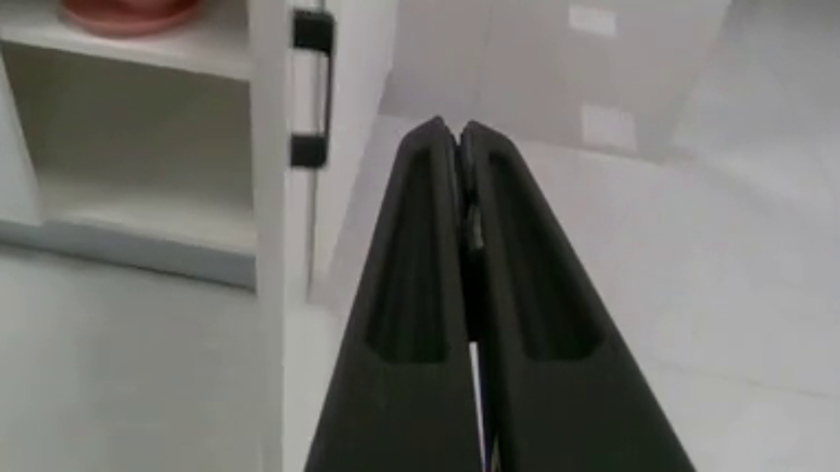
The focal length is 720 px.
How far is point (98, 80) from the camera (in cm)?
117.3
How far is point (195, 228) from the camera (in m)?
0.985
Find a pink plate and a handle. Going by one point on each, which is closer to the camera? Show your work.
Pink plate: pixel (93, 9), depth ≈ 84.0 cm
Handle: pixel (314, 31), depth ≈ 36.6 cm
Depths: 36.6 < 84.0
Closer: handle
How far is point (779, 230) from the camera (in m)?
1.270
